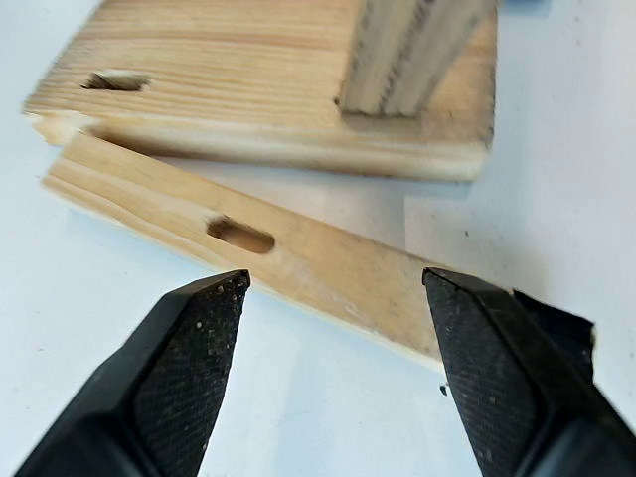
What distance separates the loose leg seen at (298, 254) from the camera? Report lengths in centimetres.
13.6 centimetres
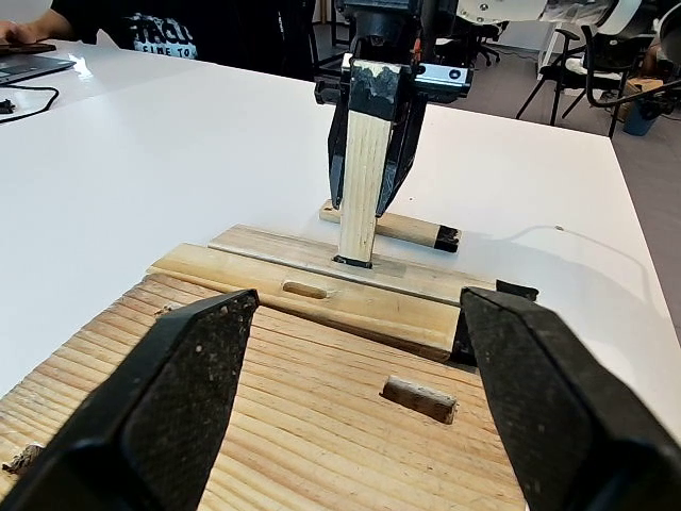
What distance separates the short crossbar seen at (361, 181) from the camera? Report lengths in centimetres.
21.0 centimetres
